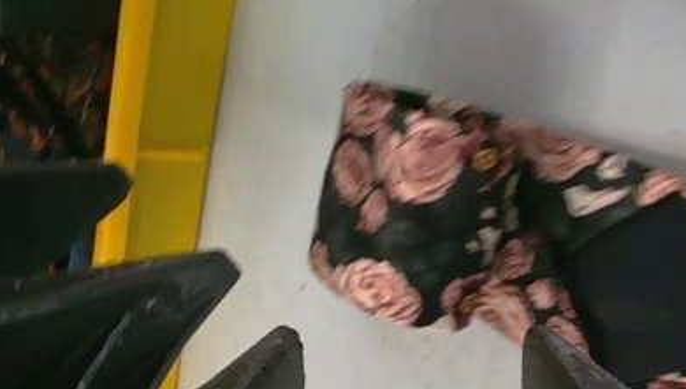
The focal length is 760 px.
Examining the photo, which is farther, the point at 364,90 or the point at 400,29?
the point at 400,29

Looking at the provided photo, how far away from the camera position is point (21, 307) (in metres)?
0.189

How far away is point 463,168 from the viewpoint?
0.227m

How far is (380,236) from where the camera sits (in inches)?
9.30

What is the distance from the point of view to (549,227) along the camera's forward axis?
9.97 inches

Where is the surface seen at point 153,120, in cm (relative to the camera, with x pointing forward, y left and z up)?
(39.2, 9.3, 3.6)

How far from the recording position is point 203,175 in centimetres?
42.8

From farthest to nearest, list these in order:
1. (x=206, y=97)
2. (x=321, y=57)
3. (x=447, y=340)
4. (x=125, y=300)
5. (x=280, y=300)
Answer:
(x=206, y=97)
(x=280, y=300)
(x=321, y=57)
(x=447, y=340)
(x=125, y=300)

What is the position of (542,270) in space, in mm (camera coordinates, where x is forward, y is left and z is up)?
(252, -68, -26)

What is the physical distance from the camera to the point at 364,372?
33.7 cm

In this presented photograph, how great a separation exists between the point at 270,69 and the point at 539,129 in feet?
0.549

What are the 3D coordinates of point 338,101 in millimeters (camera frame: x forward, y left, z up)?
(349, 1, 42)

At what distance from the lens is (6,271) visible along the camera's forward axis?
11.09 inches

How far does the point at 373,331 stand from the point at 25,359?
0.539 feet

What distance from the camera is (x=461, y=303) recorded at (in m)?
0.238

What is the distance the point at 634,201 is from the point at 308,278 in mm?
178

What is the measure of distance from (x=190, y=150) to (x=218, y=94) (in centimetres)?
3.4

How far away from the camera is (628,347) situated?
0.234 meters

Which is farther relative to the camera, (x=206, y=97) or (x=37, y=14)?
(x=206, y=97)

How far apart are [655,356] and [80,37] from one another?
316mm

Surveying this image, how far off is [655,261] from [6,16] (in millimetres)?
307

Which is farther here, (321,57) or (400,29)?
(321,57)

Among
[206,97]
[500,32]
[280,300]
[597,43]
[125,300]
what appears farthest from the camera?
[206,97]
